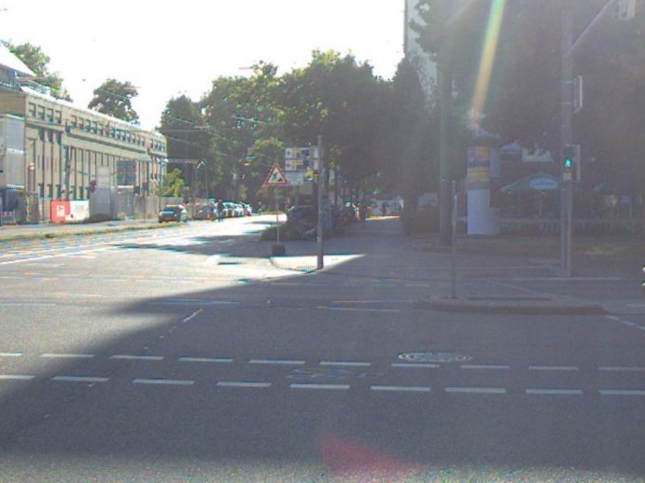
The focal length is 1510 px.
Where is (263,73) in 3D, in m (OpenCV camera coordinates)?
(-2.95, -8.10, 76.50)

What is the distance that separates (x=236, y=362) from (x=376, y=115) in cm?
5931

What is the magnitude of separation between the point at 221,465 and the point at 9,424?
220 cm

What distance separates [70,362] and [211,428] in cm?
418

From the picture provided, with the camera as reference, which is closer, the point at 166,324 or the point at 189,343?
the point at 189,343

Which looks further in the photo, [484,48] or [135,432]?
[484,48]

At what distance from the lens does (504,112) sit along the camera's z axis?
42531mm

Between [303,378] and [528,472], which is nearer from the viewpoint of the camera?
[528,472]

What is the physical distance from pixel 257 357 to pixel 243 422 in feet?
14.6

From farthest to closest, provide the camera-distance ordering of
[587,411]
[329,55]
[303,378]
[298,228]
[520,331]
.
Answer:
[329,55], [298,228], [520,331], [303,378], [587,411]

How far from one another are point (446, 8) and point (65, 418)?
3452 centimetres

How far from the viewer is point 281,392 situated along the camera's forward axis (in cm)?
1282

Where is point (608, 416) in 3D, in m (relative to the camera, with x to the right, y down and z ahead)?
(2.19, 1.28, 11.43)

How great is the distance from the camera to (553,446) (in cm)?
998

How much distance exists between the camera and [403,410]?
455 inches

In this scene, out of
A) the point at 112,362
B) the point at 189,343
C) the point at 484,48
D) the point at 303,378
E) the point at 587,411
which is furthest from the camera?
the point at 484,48

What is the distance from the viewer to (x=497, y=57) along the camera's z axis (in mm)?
43881

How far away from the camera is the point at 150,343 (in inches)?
646

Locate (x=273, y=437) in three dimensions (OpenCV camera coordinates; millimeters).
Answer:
(-328, 1260, 10231)

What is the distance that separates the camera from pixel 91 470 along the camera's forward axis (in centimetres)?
893

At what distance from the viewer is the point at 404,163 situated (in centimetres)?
6903

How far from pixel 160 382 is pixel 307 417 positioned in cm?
239

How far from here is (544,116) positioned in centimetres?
4221
